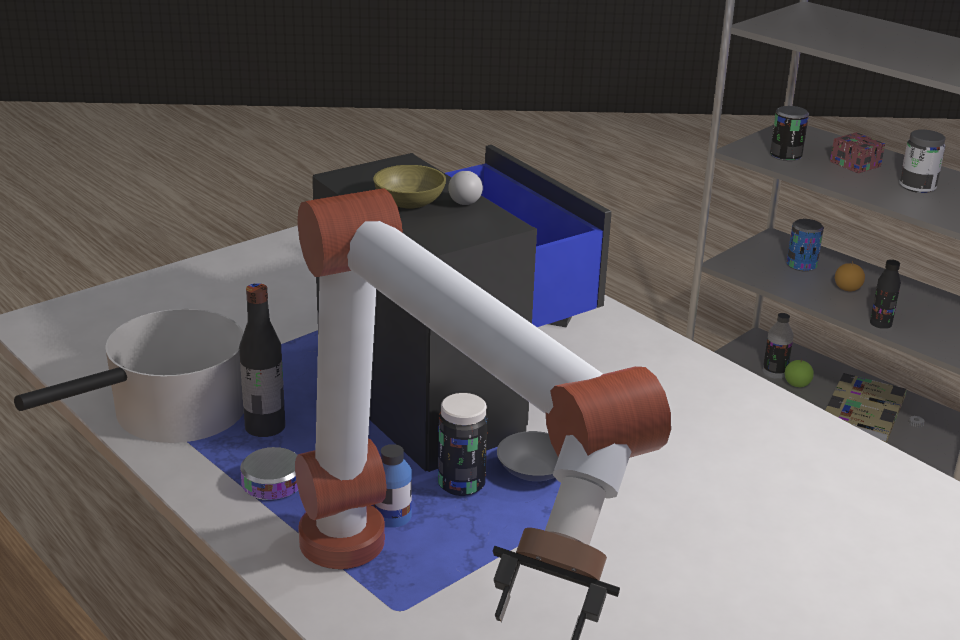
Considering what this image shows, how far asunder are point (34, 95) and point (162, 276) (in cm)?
290.4

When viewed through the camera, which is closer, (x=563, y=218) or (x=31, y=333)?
(x=563, y=218)

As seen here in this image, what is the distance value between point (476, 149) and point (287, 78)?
0.822m

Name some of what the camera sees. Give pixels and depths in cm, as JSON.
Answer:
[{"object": "bowl", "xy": [528, 455], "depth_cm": 189.3}, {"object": "pot", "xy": [166, 396], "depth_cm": 186.3}]

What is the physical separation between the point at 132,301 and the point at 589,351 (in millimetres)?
797

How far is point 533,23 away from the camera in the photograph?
4845 millimetres

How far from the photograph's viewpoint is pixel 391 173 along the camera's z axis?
6.125 feet

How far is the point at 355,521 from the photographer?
166.5cm

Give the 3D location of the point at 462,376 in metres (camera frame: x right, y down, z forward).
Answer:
(-0.024, 0.078, 1.817)

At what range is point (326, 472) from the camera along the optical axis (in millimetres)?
1616

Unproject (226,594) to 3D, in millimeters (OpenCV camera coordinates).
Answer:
(-495, 536, 2557)

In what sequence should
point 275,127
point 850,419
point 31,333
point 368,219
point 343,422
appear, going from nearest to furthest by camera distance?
point 368,219 → point 343,422 → point 31,333 → point 850,419 → point 275,127

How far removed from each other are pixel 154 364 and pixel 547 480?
652mm

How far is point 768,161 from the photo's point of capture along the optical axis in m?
2.999

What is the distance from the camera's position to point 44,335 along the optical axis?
2166mm

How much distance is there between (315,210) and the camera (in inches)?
54.97

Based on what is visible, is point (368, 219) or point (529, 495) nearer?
point (368, 219)

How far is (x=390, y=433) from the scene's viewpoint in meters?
1.923
